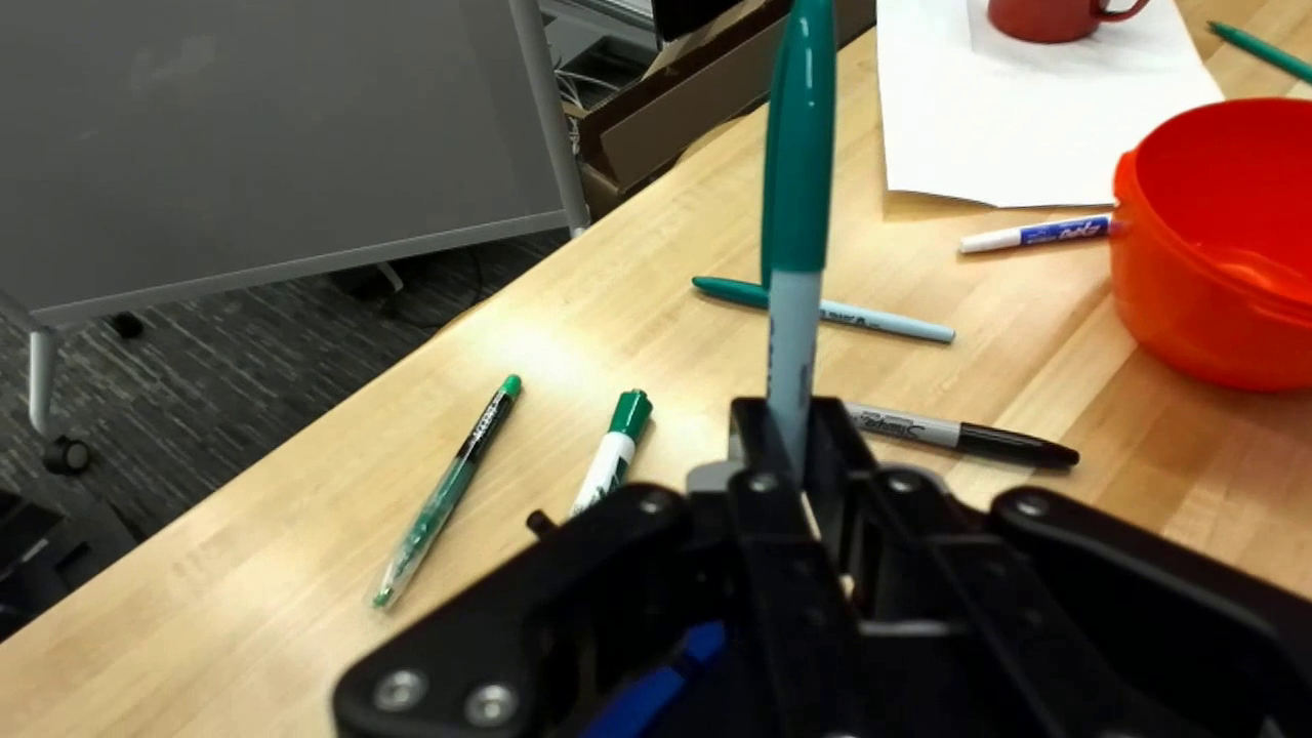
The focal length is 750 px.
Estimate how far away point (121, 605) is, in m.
0.363
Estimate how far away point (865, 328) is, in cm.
40.7
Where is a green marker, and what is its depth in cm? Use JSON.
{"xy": [444, 498], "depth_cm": 36.3}
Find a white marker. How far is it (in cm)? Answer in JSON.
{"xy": [1091, 227], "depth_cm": 41.9}
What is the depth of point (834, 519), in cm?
14.4
